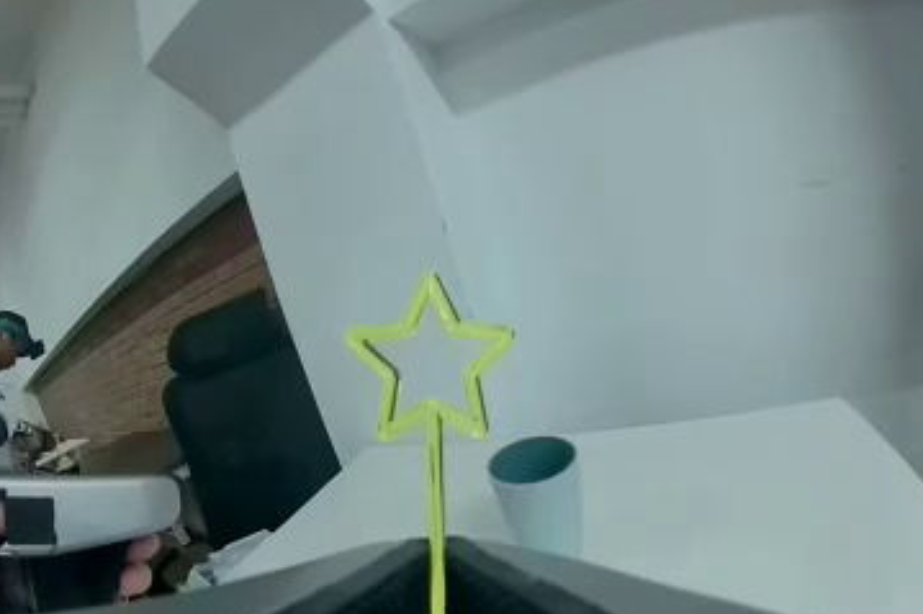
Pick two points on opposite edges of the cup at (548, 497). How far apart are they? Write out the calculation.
Real size ≈ 6.5 cm
Edges: (499, 502), (579, 494)
Size in the image = √((579 - 499)² + (502 - 494)²) = 80 px
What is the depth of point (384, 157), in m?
0.561
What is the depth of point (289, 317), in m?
0.761
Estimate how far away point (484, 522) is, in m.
0.433
